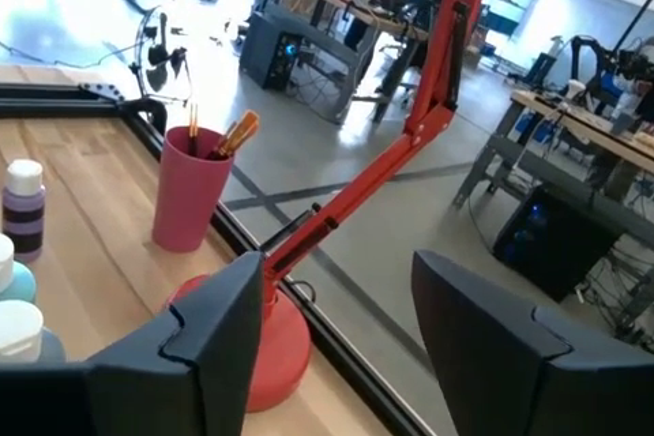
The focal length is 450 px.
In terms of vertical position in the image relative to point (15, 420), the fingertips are further up.
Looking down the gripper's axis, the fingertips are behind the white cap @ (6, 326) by 6 centimeters.
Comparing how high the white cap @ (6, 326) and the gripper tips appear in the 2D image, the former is lower.
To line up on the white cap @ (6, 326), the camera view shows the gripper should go down.
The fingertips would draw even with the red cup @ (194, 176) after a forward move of 33 centimeters.
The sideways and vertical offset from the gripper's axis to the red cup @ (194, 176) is 12 centimeters to the left and 8 centimeters down.
